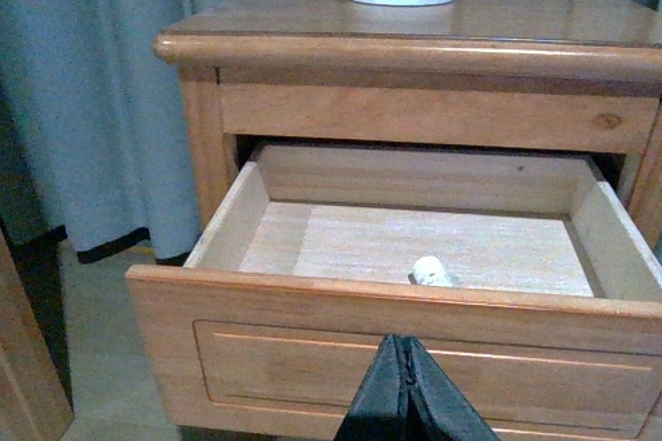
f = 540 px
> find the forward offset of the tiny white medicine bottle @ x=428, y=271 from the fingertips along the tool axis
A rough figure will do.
Approximately 32 centimetres.
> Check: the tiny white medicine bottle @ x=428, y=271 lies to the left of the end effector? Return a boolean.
False
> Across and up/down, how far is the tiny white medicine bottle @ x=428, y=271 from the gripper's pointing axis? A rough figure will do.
Right by 6 centimetres, down by 19 centimetres.
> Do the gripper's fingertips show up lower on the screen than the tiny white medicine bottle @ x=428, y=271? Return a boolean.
True.
